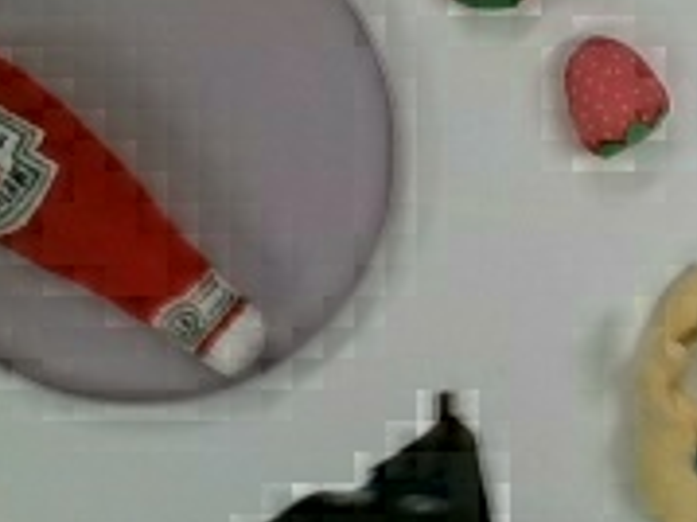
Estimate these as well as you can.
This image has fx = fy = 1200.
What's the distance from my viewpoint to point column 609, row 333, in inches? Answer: 23.1 inches
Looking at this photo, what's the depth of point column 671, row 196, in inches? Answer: 23.0 inches
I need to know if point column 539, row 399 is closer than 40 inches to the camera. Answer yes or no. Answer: yes
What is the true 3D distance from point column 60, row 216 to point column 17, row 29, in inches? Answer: 4.6 inches
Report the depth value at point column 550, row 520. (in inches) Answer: 23.0 inches
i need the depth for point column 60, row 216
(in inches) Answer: 21.3 inches
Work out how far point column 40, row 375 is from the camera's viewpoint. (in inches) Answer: 23.5 inches
